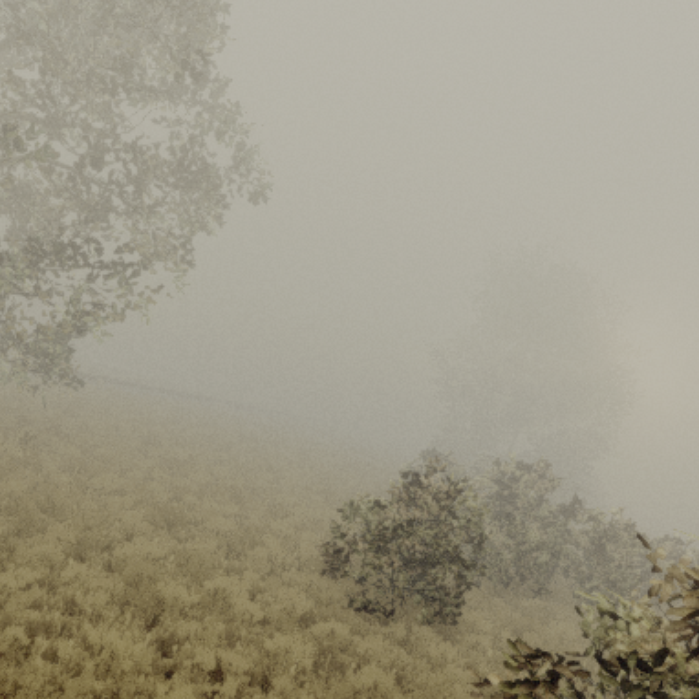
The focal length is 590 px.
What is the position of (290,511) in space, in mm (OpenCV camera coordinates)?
(-1647, 4416, 15533)

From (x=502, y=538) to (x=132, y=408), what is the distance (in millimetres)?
21638

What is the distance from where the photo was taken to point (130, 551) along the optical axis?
948cm

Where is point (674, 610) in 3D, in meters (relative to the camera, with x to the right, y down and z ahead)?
(2.37, 1.93, 4.40)

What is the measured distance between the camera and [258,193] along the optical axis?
56.0 feet

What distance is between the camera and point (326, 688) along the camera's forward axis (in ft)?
25.4

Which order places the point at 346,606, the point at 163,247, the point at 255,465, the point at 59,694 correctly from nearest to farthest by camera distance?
the point at 59,694, the point at 346,606, the point at 163,247, the point at 255,465

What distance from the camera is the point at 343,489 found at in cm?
2254

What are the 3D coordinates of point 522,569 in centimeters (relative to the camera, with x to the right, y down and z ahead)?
(437, 569, 1507)

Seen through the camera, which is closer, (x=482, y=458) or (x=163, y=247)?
(x=163, y=247)

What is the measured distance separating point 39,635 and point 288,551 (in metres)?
6.50

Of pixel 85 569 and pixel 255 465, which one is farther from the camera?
pixel 255 465

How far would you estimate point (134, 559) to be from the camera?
9.44 metres

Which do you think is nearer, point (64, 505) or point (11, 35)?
point (64, 505)

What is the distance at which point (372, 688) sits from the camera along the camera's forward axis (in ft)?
23.7

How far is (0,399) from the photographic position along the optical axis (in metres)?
20.0

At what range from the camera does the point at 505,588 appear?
1469 centimetres

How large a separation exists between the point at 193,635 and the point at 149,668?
1211 millimetres

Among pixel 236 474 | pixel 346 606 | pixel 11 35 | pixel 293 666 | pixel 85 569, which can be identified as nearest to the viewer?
pixel 293 666
